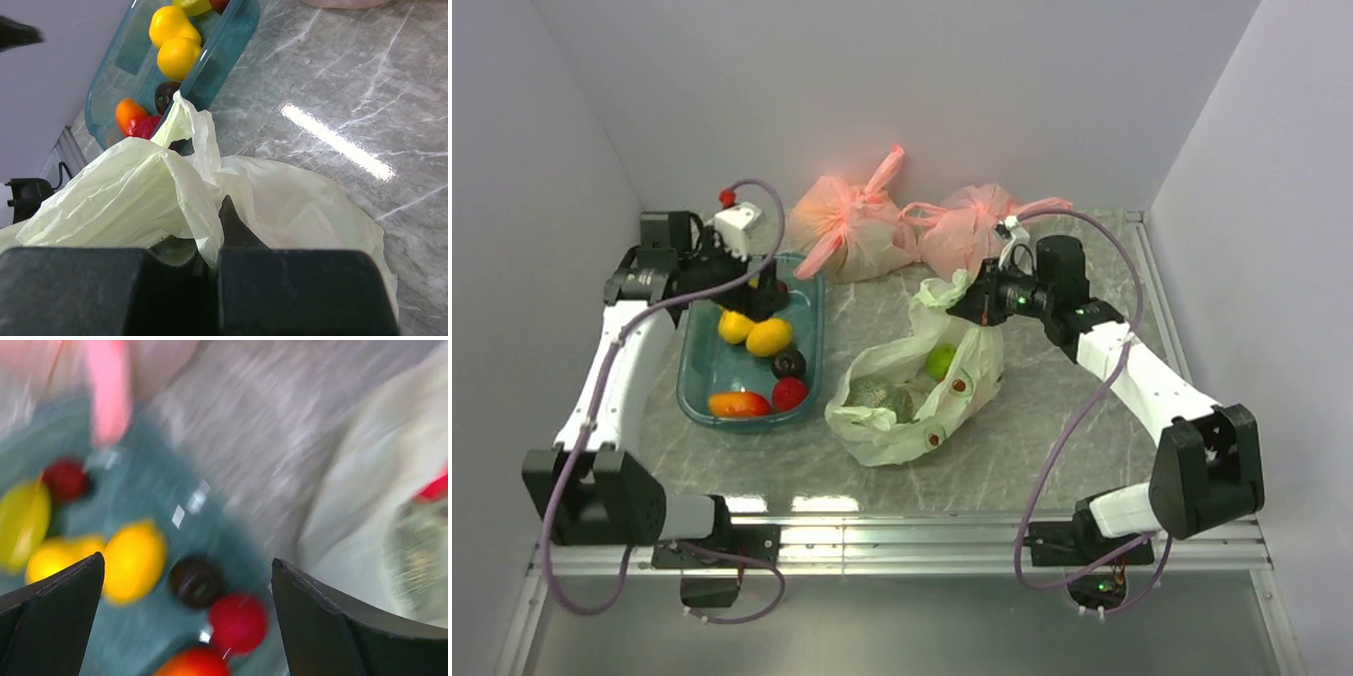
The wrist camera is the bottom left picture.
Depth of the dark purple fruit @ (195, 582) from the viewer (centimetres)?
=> 31.5 cm
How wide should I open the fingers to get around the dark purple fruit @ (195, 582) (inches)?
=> 2.3 in
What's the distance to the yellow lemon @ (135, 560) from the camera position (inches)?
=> 12.1 in
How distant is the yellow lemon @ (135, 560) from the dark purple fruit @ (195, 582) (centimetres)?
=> 6.6 cm
